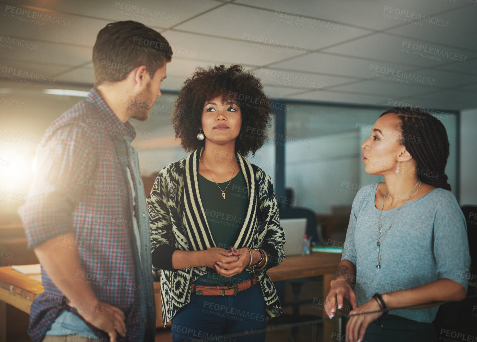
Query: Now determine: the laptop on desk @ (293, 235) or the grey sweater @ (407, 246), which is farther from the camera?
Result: laptop on desk
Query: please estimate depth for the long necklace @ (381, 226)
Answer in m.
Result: 1.98
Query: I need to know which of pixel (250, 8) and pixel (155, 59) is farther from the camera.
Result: pixel (250, 8)
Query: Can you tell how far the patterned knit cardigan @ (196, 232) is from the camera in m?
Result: 1.98
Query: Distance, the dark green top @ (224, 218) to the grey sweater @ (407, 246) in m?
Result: 0.63
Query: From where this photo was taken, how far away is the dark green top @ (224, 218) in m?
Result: 2.01
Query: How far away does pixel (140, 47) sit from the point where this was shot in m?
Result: 1.78
